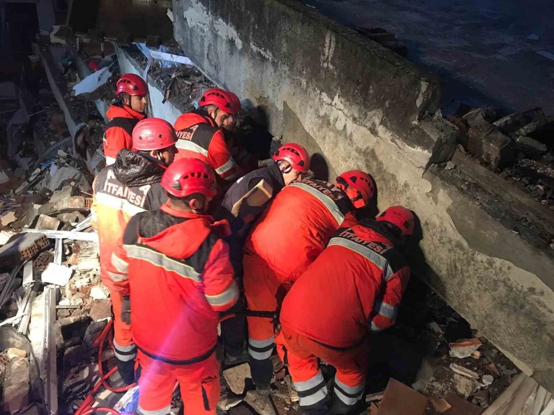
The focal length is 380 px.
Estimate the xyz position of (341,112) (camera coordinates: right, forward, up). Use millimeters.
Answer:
(630, 3713, 926)

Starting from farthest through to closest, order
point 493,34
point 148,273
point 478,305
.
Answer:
point 493,34
point 478,305
point 148,273

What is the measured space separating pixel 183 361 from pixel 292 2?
366cm

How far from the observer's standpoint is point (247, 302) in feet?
11.5

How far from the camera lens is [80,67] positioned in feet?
30.5

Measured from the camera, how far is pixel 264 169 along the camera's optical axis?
3.75 metres

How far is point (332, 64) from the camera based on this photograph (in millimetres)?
3652

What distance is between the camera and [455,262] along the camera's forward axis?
3.07m

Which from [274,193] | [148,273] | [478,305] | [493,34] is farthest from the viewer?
[493,34]

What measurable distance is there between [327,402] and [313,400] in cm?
17

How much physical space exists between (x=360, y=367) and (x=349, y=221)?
1.19 m

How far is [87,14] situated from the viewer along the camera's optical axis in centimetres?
801

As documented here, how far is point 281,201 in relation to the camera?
334 centimetres

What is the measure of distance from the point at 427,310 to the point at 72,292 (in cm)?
395

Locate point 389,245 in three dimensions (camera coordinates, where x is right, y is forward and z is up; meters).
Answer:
(0.85, 2.88, -0.29)

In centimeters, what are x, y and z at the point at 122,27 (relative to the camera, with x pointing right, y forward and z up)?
(-312, 772, 363)

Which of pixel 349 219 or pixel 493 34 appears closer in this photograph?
pixel 349 219

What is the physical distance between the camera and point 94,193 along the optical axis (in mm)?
3342

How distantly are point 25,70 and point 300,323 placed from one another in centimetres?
1374

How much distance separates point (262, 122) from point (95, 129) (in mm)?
4336

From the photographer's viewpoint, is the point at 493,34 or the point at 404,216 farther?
the point at 493,34

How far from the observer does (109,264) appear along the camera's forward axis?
301 cm

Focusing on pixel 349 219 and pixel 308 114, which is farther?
pixel 308 114
